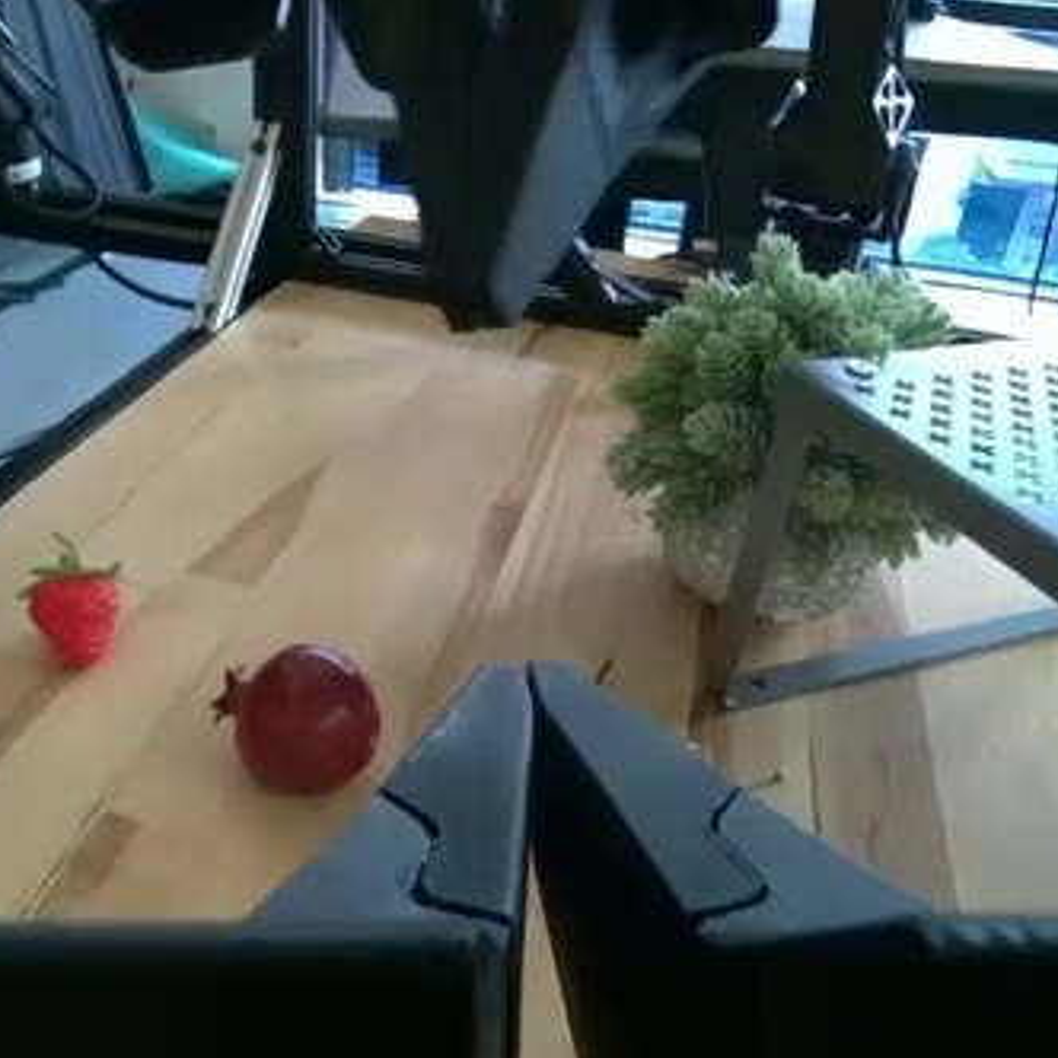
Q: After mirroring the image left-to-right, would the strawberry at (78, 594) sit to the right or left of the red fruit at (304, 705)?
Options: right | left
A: right
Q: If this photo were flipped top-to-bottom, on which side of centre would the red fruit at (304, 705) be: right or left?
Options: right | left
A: left
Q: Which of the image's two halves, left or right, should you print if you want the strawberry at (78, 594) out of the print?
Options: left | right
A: right
